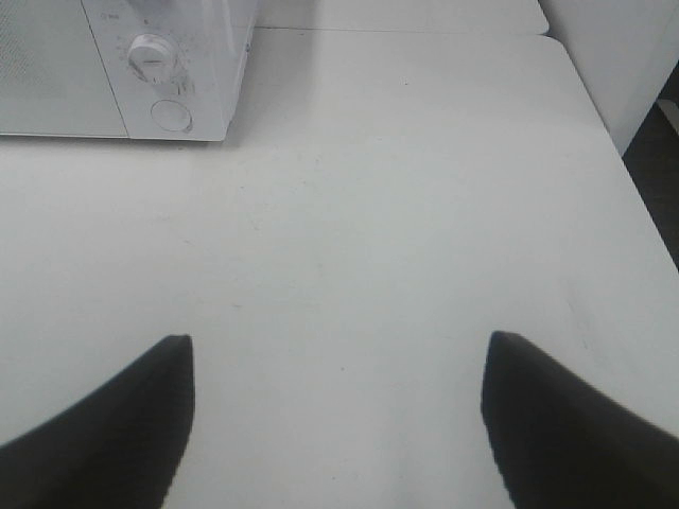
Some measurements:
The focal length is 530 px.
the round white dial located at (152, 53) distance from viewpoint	427 millimeters
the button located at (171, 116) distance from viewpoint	493 millimeters
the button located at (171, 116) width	35 millimeters
